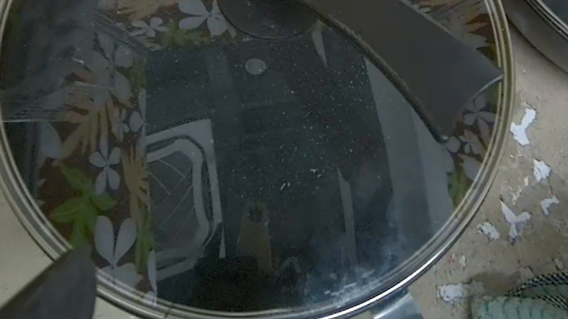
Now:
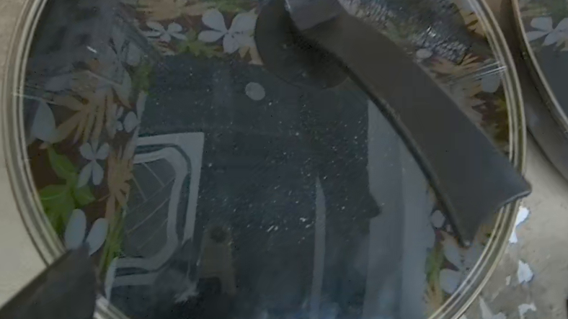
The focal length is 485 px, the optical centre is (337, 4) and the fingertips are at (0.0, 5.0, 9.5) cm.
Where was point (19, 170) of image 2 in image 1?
[13, 188]
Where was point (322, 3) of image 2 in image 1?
out of view
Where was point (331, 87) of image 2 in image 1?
[303, 33]
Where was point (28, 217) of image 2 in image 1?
[28, 223]
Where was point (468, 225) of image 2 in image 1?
[442, 120]
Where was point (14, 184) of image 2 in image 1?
[11, 202]
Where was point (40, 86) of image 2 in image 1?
[38, 107]
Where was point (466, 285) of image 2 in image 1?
[475, 187]
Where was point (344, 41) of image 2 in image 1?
out of view
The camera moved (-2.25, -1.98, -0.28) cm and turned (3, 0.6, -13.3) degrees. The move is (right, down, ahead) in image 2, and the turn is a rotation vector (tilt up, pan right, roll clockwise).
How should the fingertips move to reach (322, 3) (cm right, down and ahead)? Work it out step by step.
Same point in image 1: out of view, so can't triangulate
Depth ≈ 26.1 cm
Right of the camera = (x - centre x) · depth / focal length = (322 - 337) · 26.1 / 485 = -0.8 cm
Down from the camera = (y - centre y) · depth / focal length = (3 - 4) · 26.1 / 485 = -0.1 cm
From the fingertips = (right, down, depth) - fingertips = (-0.8, -0.1, 26.1) - (0.0, 5.0, 9.5) = (-0.8, -5.1, 16.6) cm
Between the fingers? no
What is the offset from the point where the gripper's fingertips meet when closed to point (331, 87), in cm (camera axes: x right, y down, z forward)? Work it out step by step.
Same point in image 1: (303, 33)
Lens distortion: small
Corrected for the turn = (303, 33) rotated by (-3, -0.6, 13.3) degrees = (289, 49)
Shift in x = 289 - 331 = -42 px
Pixels from centre = 289 - 337 = -48 px
Depth = (focal length · move right - pixels from centre · move ahead) / shift = (485 · (-2.25) - (-48) · (-0.28)) / (-42) = (-1091.25 - 13.44) / (-42) = -1104.69 / (-42) = 26.3 cm
Right of the camera ≈ -0.3 cm
Down from the camera ≈ 4.2 cm
From the fingertips = (right, down, depth) - fingertips = (-0.3, 4.2, 26.3) - (0.0, 5.0, 9.5) = (-0.3, -0.8, 16.8) cm
Between the fingers? no
